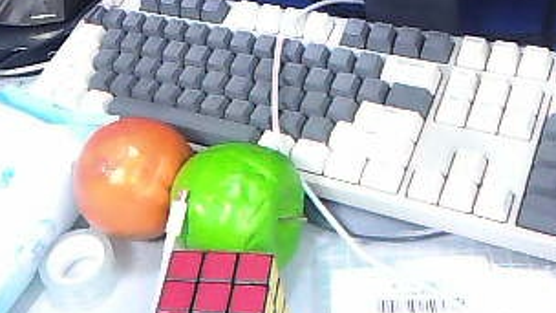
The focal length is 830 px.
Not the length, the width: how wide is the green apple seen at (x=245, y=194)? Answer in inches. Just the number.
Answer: 3.0
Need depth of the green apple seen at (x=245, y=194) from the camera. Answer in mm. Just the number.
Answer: 460
